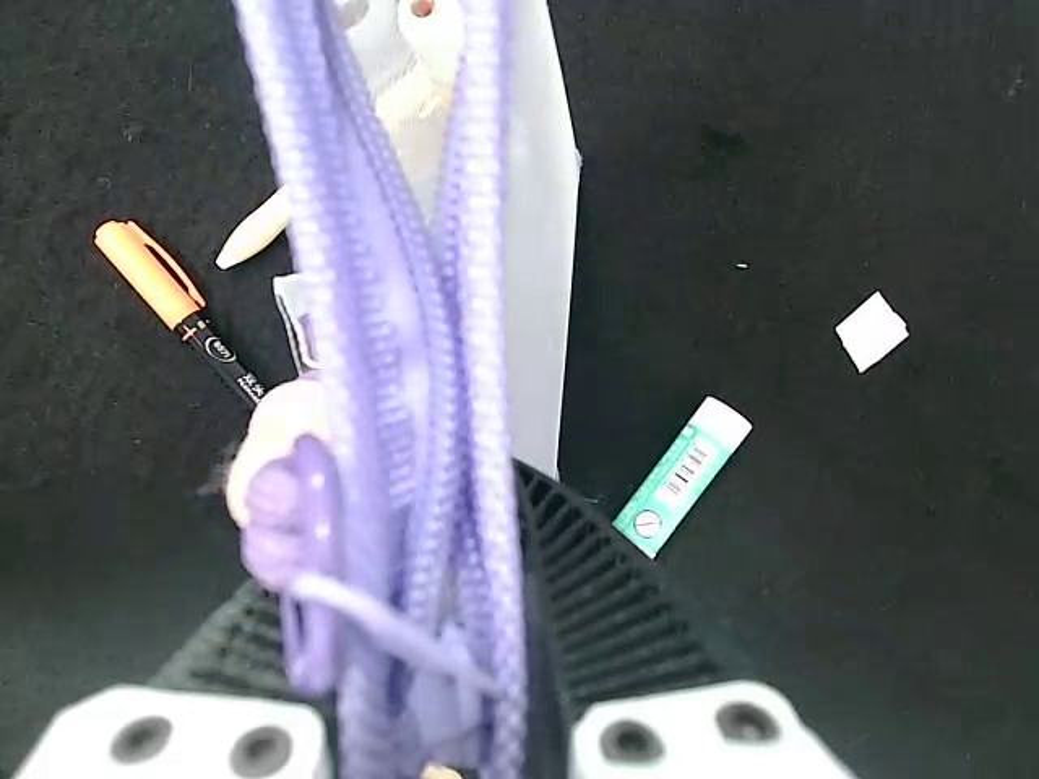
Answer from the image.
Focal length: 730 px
Wider than 5 centimetres? I mean the small white square. True or false? False
